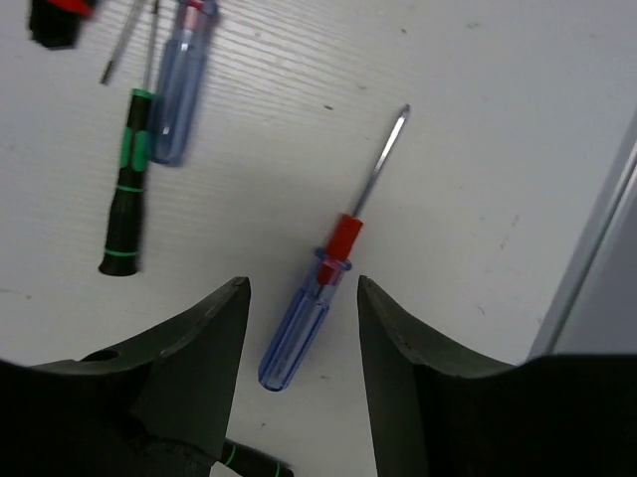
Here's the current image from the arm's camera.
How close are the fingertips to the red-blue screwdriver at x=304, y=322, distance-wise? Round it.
My estimate: 4 in.
